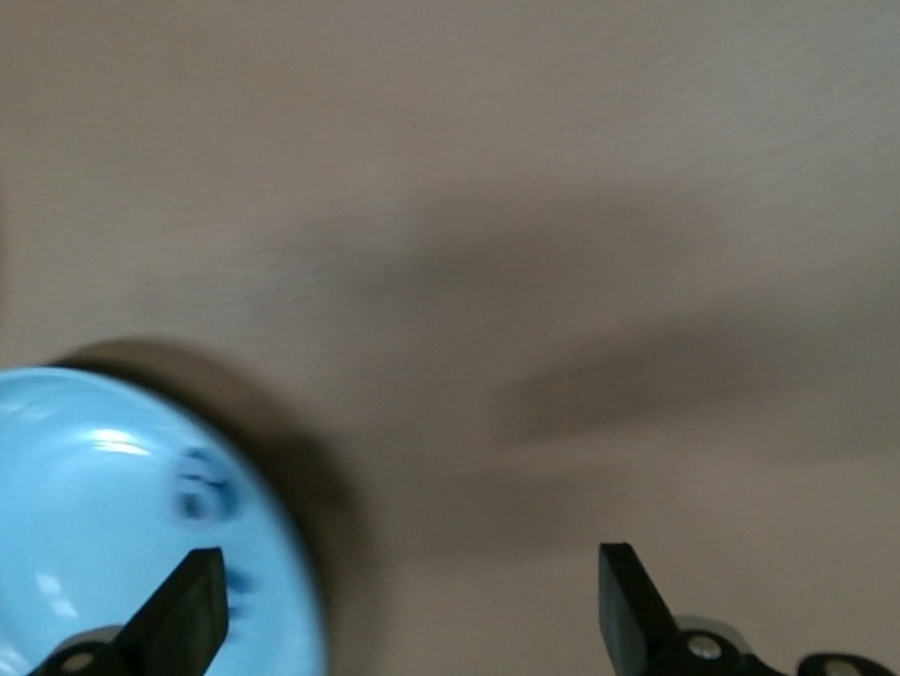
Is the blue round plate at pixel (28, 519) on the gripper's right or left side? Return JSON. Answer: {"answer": "left"}
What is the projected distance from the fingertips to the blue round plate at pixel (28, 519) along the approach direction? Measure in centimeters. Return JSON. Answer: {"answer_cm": 10.2}
